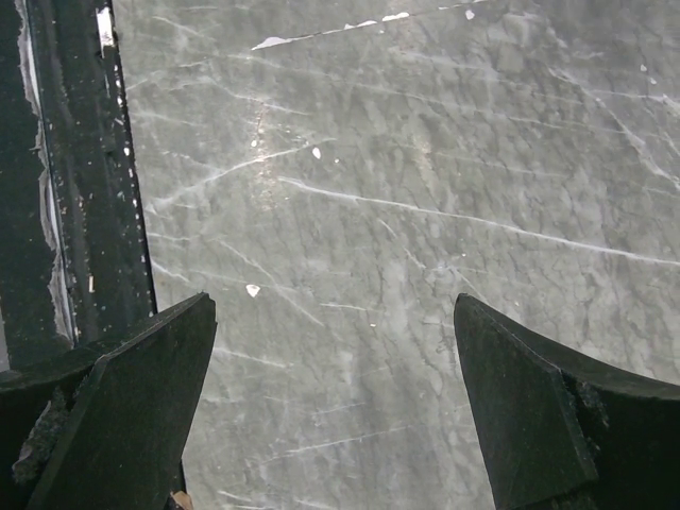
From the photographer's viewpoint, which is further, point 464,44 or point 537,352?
point 464,44

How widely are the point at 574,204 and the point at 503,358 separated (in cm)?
21.8

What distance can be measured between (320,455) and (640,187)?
28.3 centimetres

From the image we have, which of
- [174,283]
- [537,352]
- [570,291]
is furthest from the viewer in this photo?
[174,283]

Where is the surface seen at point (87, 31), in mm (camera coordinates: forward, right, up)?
(308, -195, 165)

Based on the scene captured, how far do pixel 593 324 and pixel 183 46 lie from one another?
1.143ft

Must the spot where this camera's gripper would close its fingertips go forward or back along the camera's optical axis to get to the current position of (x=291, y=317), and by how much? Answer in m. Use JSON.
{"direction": "forward", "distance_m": 0.143}

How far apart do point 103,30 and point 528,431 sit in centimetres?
37.2

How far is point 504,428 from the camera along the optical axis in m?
0.100

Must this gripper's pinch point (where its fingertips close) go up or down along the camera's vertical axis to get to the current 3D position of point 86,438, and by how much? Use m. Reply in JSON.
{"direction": "down", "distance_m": 0.017}

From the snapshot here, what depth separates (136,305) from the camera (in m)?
0.300

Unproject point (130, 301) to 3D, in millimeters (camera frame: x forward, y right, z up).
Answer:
(301, -158, -35)

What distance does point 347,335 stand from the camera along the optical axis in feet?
0.948

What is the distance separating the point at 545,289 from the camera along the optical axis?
279mm

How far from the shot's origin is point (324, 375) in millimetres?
290

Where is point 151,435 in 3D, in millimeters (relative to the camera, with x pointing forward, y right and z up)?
(103, -49, -45)

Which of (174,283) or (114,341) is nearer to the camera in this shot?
(114,341)

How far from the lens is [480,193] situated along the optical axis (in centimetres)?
28.4

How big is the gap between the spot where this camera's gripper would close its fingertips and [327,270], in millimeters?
142

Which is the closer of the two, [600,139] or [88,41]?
[600,139]

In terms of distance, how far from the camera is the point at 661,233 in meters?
0.274

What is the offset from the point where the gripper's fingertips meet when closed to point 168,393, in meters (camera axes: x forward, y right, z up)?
(-0.037, -0.043, -0.020)

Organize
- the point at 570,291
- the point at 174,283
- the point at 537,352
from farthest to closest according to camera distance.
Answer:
the point at 174,283, the point at 570,291, the point at 537,352

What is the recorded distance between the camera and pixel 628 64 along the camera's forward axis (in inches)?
10.93

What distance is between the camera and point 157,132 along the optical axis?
303 mm

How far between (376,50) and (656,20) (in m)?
0.187

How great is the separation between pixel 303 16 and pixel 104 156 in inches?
6.98
